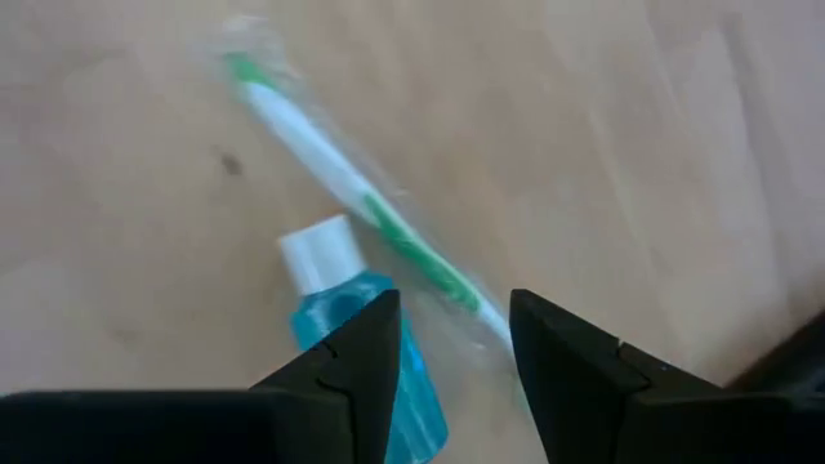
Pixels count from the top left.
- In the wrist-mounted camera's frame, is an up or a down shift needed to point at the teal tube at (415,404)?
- down
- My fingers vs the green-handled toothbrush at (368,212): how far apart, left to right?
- left: 0.027 m
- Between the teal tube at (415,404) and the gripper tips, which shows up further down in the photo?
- the teal tube at (415,404)
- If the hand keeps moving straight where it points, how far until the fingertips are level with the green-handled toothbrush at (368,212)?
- 0.045 m
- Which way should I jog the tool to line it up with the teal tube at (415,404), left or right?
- left
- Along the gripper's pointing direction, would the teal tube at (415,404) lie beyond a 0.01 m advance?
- yes
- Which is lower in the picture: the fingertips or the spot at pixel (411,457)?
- the spot at pixel (411,457)
